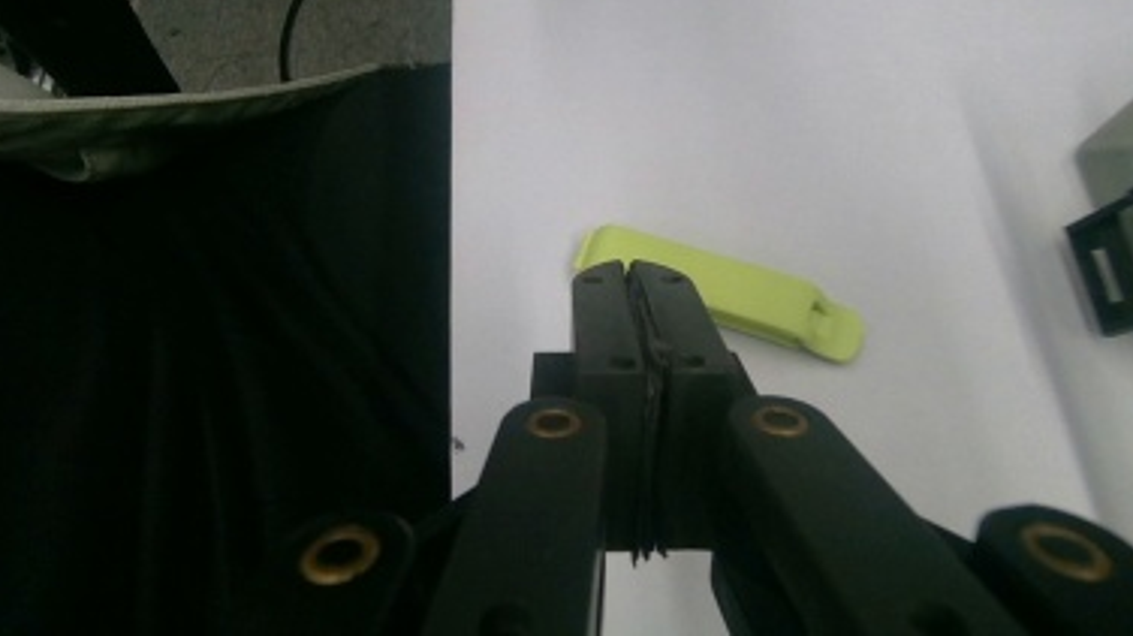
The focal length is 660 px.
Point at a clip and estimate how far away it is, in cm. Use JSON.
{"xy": [721, 293], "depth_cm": 14.8}
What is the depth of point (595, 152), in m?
0.174
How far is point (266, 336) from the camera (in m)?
0.255
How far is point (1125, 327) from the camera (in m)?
0.139
